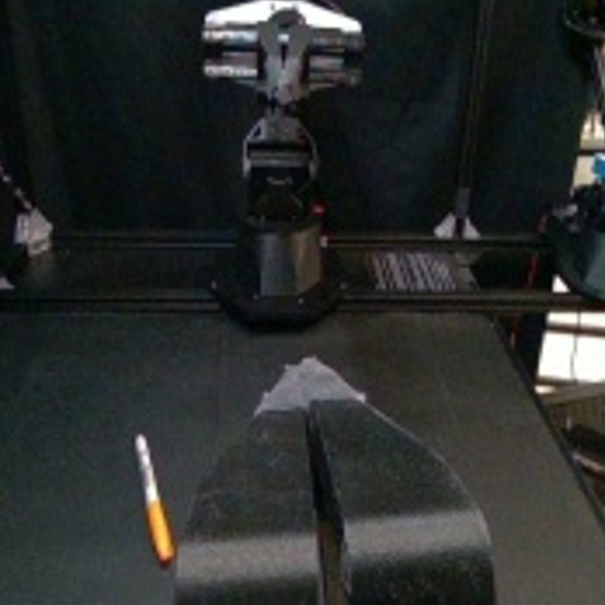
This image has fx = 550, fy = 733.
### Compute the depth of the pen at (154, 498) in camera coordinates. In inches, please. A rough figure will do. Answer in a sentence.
The pen at (154, 498) sits 21 inches from the camera.

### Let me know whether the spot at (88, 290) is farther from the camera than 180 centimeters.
No.

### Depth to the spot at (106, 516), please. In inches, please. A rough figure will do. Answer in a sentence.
The spot at (106, 516) has a depth from the camera of 21 inches.

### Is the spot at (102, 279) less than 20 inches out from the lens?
No.

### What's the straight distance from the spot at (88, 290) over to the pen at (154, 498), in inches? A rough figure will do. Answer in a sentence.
The straight-line distance between the spot at (88, 290) and the pen at (154, 498) is 14 inches.

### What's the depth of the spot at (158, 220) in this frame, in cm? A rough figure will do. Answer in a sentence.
Along the camera's viewing axis, the spot at (158, 220) is 98 centimeters out.

